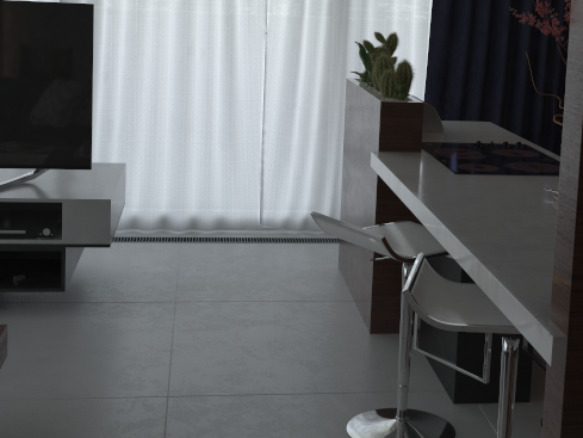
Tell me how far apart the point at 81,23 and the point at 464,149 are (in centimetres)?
168

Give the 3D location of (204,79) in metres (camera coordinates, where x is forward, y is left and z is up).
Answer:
(5.86, 0.48, 0.77)

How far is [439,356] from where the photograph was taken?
3.58 metres

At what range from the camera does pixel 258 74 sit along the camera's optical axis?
231 inches

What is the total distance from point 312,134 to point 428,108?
4.35ft

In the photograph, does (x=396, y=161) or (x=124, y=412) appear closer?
(x=124, y=412)

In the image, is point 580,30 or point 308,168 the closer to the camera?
point 580,30

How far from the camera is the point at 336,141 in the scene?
6.00 m

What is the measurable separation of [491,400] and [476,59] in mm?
2714

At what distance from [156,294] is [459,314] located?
2504 millimetres

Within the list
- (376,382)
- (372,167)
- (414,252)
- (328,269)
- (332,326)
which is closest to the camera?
(414,252)

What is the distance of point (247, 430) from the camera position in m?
3.46

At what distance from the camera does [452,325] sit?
250 centimetres

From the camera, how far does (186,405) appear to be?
12.0 feet

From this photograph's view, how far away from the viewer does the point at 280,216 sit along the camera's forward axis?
606 centimetres

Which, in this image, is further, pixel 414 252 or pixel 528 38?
pixel 528 38

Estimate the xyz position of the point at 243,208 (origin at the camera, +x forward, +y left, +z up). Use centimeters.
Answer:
(603, 27, 6)

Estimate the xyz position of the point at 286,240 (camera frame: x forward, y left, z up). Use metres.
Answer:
(5.90, 0.02, -0.12)

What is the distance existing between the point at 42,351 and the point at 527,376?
5.93ft

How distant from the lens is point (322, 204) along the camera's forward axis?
19.8 ft

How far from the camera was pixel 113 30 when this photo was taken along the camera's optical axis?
5.75m

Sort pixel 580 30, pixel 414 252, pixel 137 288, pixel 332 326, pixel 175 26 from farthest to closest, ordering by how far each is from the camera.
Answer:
pixel 175 26 > pixel 137 288 > pixel 332 326 > pixel 414 252 > pixel 580 30

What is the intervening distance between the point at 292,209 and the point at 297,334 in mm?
1772
